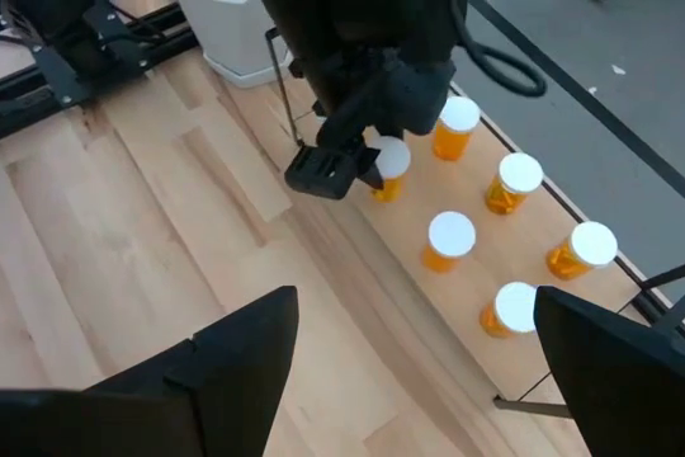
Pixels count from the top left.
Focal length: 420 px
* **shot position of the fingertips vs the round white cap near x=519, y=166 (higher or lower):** lower
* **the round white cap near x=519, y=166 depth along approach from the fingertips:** 323 millimetres
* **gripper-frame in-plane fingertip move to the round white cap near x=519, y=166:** 129 millimetres to the right, then 32 millimetres down
